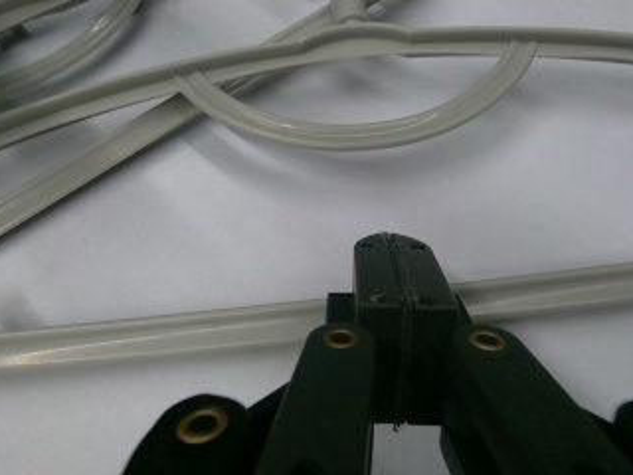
**Question:** how much further is the spot at (418,64) than the spot at (477,34) from the cam
Answer in inches. Digits only.
**Answer:** 1.0

**Question:** which is deeper the spot at (62,270) or the spot at (420,101)
**Answer:** spot at (420,101)

**Question:** Give the 3D distance separating the spot at (297,262) and the spot at (420,101). Answer in inches. Digits only.
**Answer:** 3.1

**Question:** What depth does the camera see the spot at (481,72) at (inches)? Digits only.
**Answer:** 6.6

**Question:** Does the spot at (297,262) lie beyond 4 in of the camera? Answer yes or no.
**Answer:** Yes.

**Question:** For this image, determine the depth of the spot at (145,165). Answer in inches. Digits only.
**Answer:** 6.2

